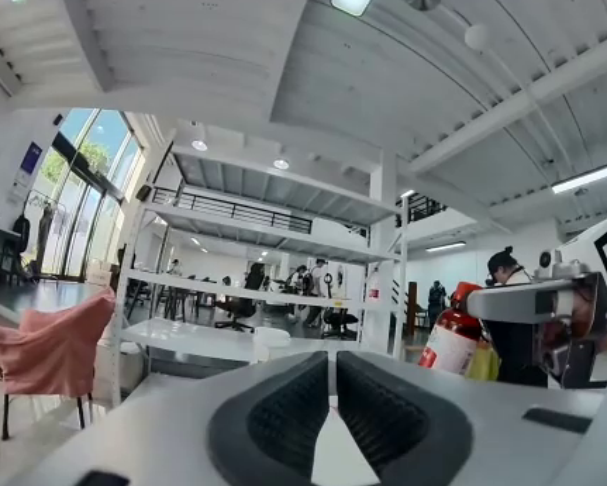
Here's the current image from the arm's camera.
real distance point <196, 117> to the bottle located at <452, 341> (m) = 2.63
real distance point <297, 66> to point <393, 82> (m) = 0.86
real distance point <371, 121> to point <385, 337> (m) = 2.33
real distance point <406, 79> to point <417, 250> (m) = 5.39
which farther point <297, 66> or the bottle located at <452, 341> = point <297, 66>
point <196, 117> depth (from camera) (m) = 1.98
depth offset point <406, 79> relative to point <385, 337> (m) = -0.49
